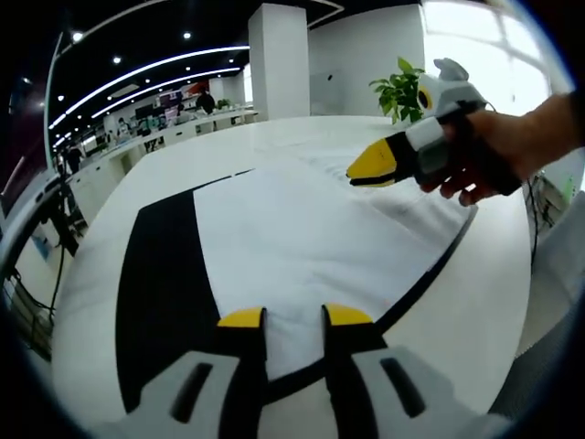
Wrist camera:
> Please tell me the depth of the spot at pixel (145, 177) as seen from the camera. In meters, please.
0.40 m
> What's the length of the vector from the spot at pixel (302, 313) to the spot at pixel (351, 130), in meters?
0.71 m
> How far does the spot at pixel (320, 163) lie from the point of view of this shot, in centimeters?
32 cm
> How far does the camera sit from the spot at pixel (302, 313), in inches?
5 in
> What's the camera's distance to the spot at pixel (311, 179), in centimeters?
27 cm
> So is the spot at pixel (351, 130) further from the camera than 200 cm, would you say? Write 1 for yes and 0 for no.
0
